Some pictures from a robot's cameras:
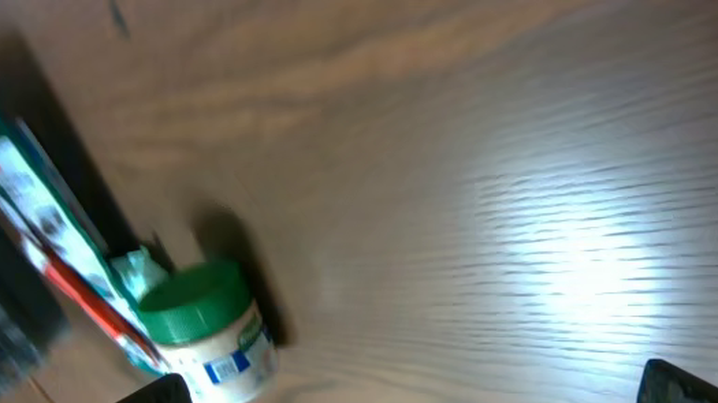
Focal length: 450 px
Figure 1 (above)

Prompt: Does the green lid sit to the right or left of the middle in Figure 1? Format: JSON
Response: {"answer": "left"}

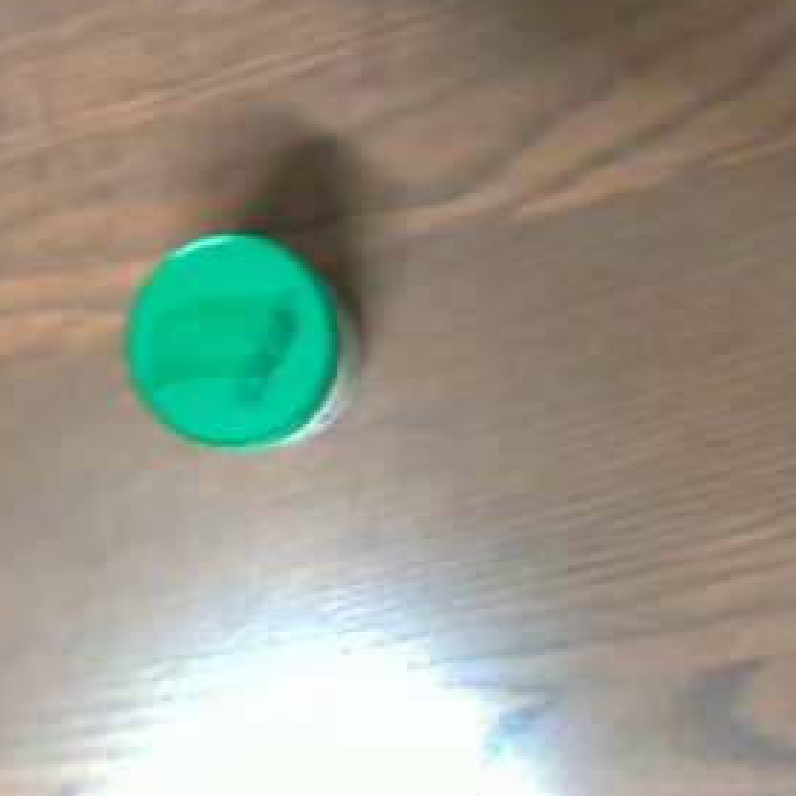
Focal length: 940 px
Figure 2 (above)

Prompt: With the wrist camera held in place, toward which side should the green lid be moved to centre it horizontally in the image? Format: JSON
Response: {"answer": "right"}

